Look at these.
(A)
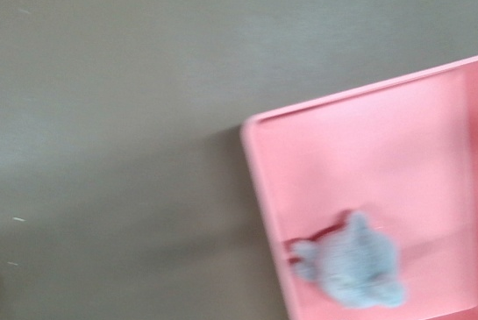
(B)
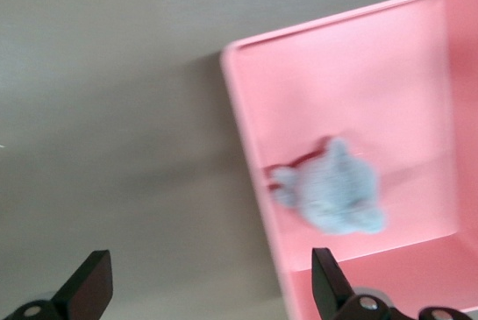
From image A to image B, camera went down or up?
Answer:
down
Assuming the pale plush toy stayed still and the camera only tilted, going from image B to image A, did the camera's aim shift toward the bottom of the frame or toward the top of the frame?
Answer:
toward the top of the frame
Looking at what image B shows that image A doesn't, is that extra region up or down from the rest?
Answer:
down
